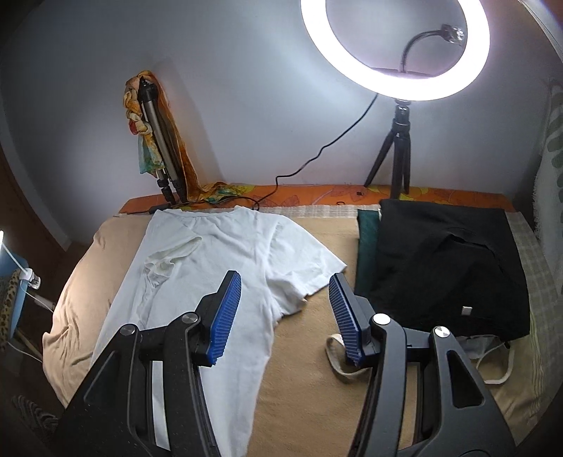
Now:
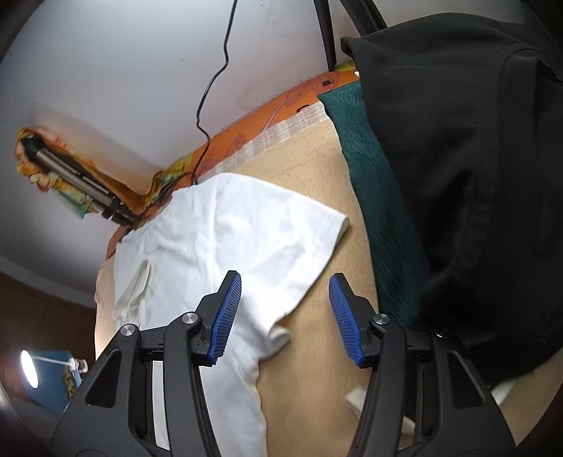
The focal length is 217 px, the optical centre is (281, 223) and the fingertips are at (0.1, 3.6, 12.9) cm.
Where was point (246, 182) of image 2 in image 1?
[299, 229]
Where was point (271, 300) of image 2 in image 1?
[301, 287]
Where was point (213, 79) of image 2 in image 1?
[306, 163]
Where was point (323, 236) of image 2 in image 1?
[332, 270]
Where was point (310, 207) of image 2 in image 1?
[331, 256]
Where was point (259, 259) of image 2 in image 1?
[299, 269]
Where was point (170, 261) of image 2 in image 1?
[223, 247]
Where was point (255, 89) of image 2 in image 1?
[318, 174]
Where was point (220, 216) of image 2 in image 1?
[278, 239]
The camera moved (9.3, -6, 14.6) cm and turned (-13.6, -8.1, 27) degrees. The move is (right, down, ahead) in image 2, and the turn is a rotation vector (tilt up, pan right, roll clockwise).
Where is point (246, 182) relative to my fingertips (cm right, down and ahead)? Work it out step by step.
Match in image 1: (299, 229)
Lens distortion: small
With the camera's turn undone = (299, 229) rotated by (13.6, 8.1, -27) degrees = (319, 161)
Disparity in x = 319 - 246 = 73 px
Pixels from centre = 319 - 281 = 38 px
Depth = (focal length * move right - pixels from centre * move ahead) / disparity = (217 * 9.3 - 38 * 14.6) / 73 = (2018.1 - 554.8) / 73 = 1463.3 / 73 = 20.0 cm
Right of the camera = (x - centre x) * depth / focal length = (246 - 281) * 20.0 / 217 = -3.2 cm
Down from the camera = (y - centre y) * depth / focal length = (182 - 223) * 20.0 / 217 = -3.8 cm
From the fingertips = (right, down, depth) - fingertips = (-3.2, -3.8, 20.0) - (0.1, 3.6, 12.9) = (-3.3, -7.4, 7.1) cm
Would the fingertips close on that exact spot? no
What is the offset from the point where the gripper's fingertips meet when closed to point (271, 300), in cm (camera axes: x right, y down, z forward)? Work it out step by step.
Match in image 1: (301, 287)
Lens distortion: small
With the camera's turn undone = (301, 287) rotated by (13.6, 8.1, -27) degrees = (346, 214)
Disparity in y = 214 - 300 = -86 px
Pixels from centre = 214 - 223 = -9 px
Depth = (focal length * move down - pixels from centre * move ahead) / disparity = (217 * (-6) - (-9) * 14.6) / (-86) = (-1302 - (-131.4)) / (-86) = -1170.6 / (-86) = 13.6 cm
Right of the camera ≈ -0.7 cm
Down from the camera ≈ 5.1 cm
From the fingertips = (right, down, depth) - fingertips = (-0.7, 5.1, 13.6) - (0.1, 3.6, 12.9) = (-0.8, 1.5, 0.7) cm
Would the fingertips close on that exact spot? maybe
